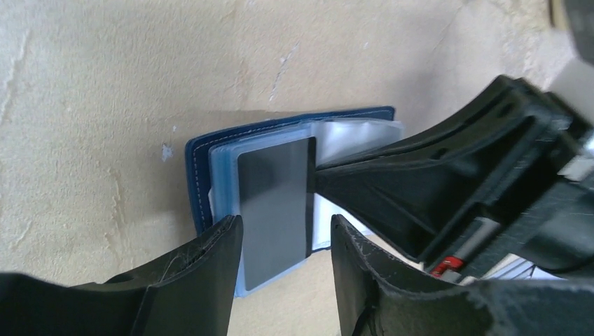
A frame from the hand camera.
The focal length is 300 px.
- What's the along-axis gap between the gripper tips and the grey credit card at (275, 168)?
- 3.0 cm.
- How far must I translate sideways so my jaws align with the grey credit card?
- 0.6 cm to the left.
